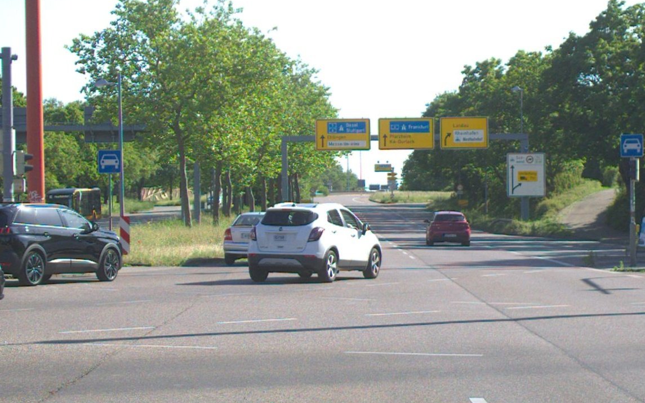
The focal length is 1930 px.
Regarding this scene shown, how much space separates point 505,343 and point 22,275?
17.6 meters

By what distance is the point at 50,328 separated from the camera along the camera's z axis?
24235mm

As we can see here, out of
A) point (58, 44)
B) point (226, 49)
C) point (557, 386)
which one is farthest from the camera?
point (226, 49)

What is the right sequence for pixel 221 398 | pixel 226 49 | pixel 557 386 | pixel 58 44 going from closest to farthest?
pixel 221 398 → pixel 557 386 → pixel 58 44 → pixel 226 49

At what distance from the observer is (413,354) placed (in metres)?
20.2

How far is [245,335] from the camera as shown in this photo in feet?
75.2

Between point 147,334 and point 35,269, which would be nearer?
point 147,334

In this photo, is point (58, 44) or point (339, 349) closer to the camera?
point (339, 349)

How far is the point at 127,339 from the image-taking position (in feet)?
72.9

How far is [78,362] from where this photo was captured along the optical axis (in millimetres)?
18879

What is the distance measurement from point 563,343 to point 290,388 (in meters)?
5.88

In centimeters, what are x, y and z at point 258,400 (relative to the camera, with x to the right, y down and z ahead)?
(-51, 158, 1538)

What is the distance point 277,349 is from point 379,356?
128cm

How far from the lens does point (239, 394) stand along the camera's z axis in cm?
1588

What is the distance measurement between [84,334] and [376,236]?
18616mm

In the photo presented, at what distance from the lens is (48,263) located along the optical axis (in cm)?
3786

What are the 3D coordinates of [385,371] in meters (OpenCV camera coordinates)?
(0.59, 1.59, 18.10)

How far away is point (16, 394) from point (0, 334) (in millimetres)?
7260

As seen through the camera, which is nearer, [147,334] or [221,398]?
[221,398]

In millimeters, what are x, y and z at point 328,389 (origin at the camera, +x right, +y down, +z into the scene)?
(51, 1585, 16377)

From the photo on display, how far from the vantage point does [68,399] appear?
15.5m

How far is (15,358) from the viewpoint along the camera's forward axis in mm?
19471

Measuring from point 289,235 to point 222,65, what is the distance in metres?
41.2
